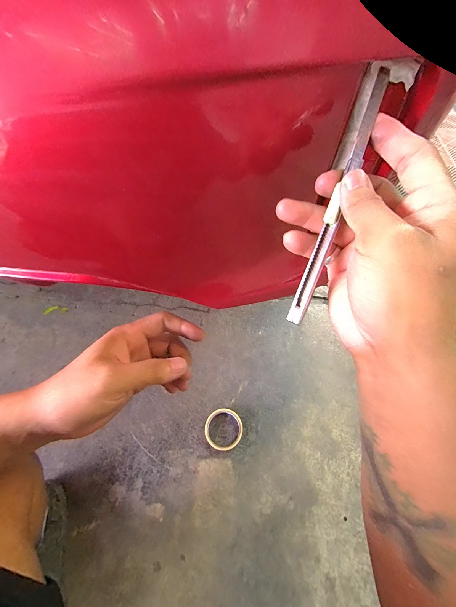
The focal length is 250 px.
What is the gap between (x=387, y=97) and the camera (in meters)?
0.182

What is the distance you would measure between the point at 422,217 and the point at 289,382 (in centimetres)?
60.2

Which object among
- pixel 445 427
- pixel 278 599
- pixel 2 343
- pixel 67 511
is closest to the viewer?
pixel 445 427

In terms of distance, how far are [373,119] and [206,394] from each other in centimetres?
63.7

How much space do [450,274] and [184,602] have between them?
2.310 feet

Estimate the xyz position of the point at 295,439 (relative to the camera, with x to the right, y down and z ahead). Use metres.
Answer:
(0.166, 0.334, 0.608)

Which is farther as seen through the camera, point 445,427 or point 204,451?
point 204,451

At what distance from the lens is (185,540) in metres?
0.515

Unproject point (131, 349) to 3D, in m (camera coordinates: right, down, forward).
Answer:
(-0.092, 0.044, 0.237)

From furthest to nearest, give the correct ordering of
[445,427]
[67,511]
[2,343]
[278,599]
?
[2,343] → [67,511] → [278,599] → [445,427]

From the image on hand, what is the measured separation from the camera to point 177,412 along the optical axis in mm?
642

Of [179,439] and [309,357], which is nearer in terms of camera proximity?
[179,439]

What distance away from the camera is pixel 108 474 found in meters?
0.576

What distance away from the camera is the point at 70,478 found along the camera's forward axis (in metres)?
0.571

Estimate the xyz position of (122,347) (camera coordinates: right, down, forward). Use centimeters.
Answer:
(-9.7, 4.1, 23.0)

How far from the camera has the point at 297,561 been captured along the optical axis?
49.9 centimetres

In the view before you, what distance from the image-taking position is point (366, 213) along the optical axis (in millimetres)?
147

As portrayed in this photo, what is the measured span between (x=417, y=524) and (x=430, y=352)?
113 millimetres

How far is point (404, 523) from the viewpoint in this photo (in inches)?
6.32

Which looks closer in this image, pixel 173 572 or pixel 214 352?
pixel 173 572

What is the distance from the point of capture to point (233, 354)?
0.725 meters

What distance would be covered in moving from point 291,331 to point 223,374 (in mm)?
250

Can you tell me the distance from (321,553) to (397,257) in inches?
26.05
